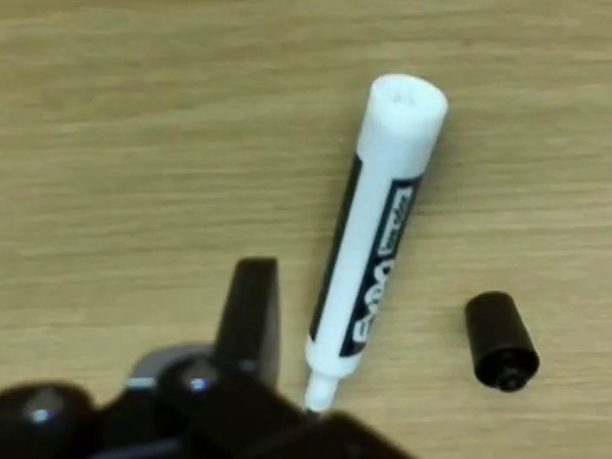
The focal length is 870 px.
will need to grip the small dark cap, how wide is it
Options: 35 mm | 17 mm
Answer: 17 mm
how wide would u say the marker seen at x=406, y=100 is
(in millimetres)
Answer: 16 mm
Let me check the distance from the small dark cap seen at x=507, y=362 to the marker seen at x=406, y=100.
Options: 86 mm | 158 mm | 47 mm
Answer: 86 mm
